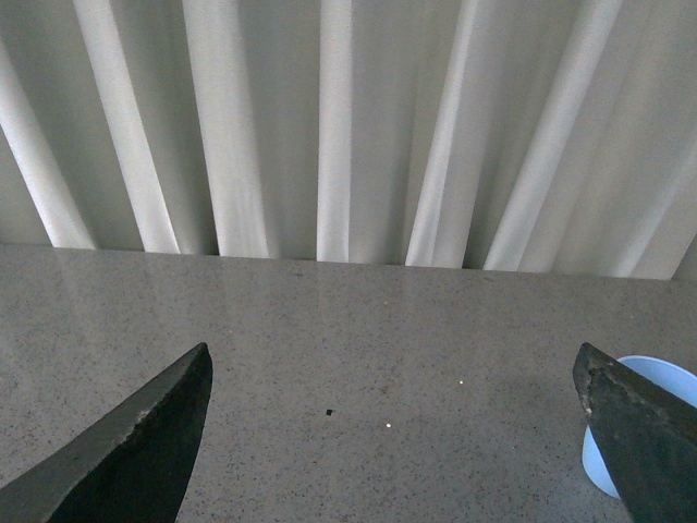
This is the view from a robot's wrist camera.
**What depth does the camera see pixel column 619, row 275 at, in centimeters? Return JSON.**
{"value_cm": 64.8}

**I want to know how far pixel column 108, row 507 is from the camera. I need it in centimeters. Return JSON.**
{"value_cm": 6.3}

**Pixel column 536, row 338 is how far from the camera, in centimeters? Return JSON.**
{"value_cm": 52.4}

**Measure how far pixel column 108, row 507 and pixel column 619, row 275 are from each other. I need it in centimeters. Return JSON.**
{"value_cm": 73.4}

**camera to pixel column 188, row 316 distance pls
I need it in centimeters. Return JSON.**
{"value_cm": 54.8}

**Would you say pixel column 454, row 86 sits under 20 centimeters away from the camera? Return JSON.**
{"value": false}

